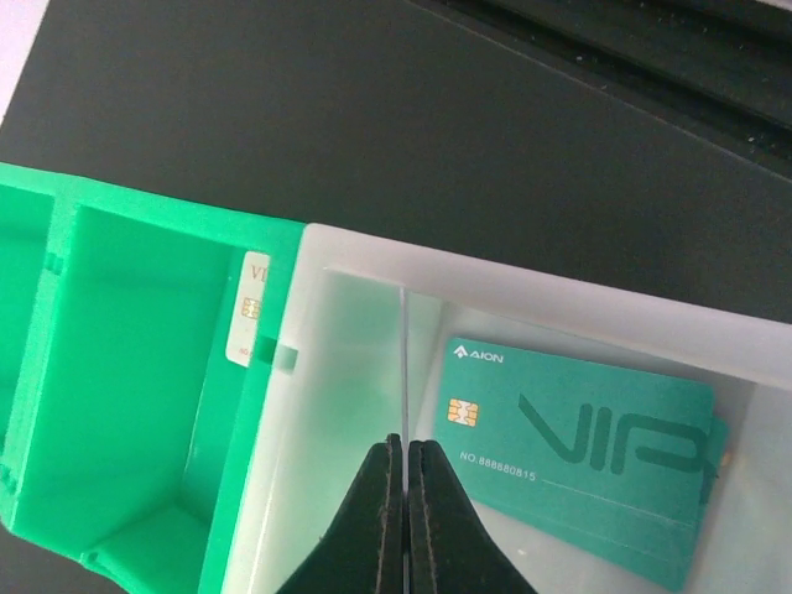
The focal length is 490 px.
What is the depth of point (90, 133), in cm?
33.1
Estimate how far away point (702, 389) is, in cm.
14.2
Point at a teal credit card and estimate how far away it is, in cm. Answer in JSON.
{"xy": [598, 454], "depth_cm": 15.4}
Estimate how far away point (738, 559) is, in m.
0.133
